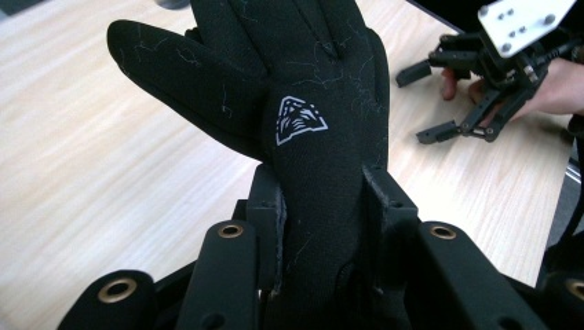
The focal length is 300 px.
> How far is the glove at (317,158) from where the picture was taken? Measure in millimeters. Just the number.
90
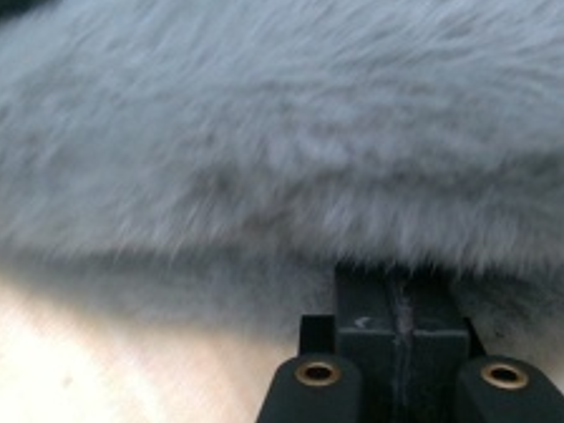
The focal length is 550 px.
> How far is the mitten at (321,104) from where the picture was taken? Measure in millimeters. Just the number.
72
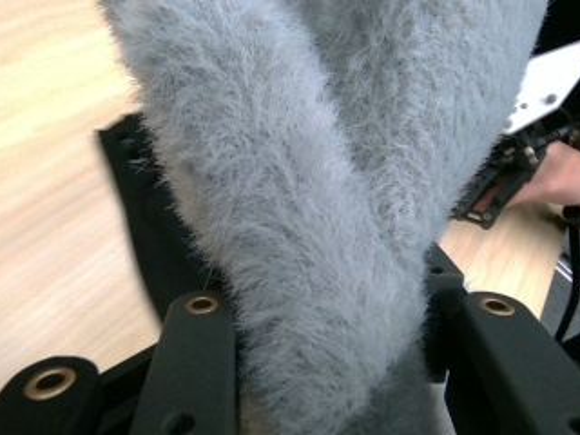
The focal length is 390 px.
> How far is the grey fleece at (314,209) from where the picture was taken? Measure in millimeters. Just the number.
72
